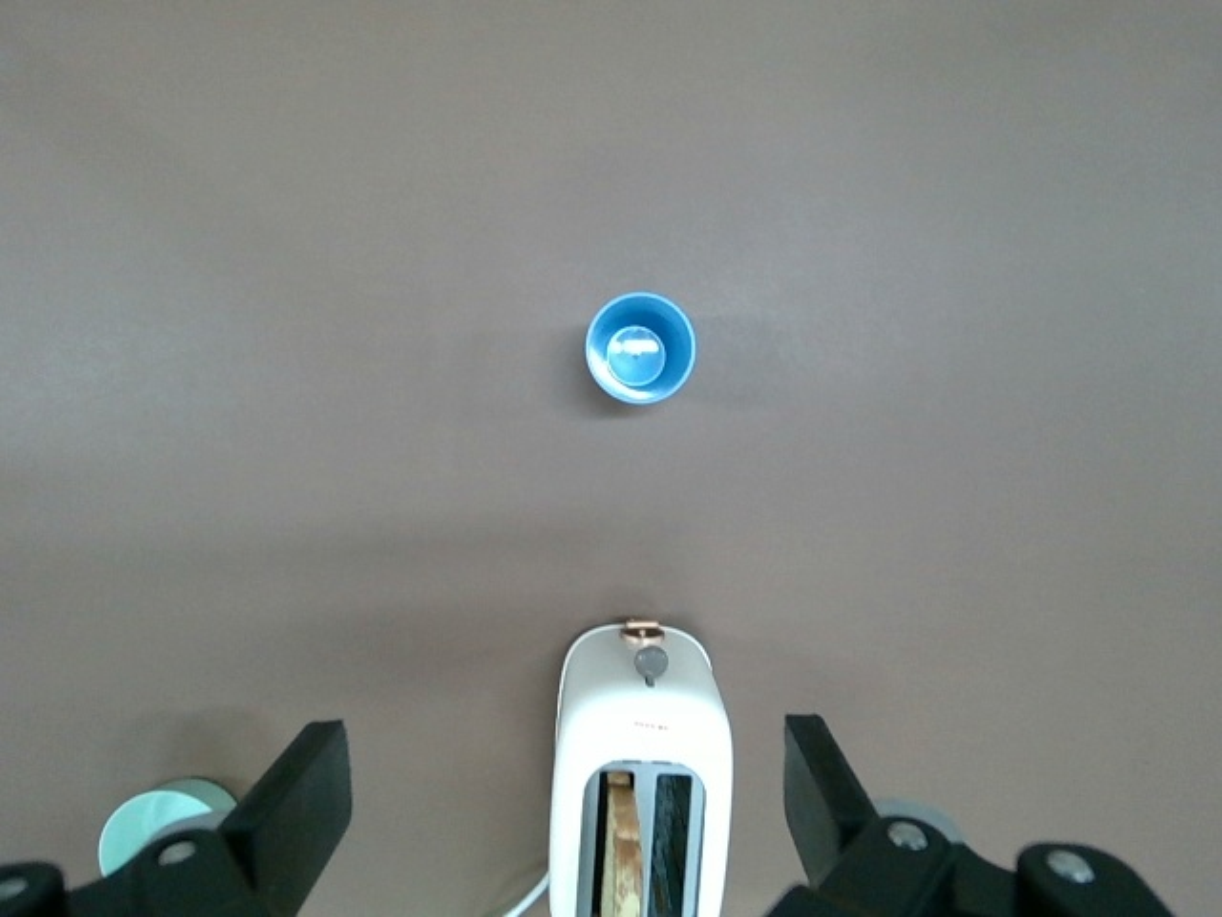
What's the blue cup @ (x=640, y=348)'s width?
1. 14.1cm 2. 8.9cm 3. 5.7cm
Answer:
2.
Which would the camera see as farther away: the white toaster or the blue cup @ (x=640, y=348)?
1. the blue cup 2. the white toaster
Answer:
1.
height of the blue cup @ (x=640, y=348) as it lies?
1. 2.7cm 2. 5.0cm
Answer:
2.
